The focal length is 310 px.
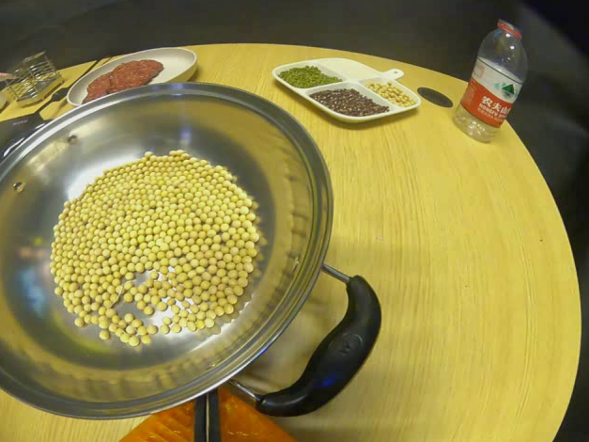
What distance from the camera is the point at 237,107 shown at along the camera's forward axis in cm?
20.4

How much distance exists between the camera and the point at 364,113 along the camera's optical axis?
31.3 centimetres

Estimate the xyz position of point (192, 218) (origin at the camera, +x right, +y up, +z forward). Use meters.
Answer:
(-0.069, 0.003, 0.197)

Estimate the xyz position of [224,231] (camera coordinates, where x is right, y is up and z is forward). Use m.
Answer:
(-0.045, -0.008, 0.191)

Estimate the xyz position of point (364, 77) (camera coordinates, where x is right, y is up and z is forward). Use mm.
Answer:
(111, 226, 373)

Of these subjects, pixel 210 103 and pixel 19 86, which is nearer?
pixel 210 103

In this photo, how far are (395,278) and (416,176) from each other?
0.124m

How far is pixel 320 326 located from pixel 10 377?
0.192 m

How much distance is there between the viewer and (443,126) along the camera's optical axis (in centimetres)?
33.8

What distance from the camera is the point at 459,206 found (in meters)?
0.258

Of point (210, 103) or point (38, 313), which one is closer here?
point (38, 313)

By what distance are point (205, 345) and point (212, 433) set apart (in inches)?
2.74

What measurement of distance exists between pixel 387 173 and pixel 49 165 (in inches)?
11.85

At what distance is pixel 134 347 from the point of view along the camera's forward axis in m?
0.140

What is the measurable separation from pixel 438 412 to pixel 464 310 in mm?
85

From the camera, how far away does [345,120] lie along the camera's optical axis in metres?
0.306

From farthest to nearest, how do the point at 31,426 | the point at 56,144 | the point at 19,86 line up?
the point at 19,86 > the point at 56,144 > the point at 31,426

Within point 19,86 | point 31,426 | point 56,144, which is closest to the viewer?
point 31,426

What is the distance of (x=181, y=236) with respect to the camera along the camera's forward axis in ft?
0.619

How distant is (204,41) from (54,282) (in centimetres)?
55.5

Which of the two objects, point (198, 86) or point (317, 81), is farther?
point (317, 81)

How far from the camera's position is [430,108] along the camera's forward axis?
1.191ft

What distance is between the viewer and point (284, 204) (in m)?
0.181
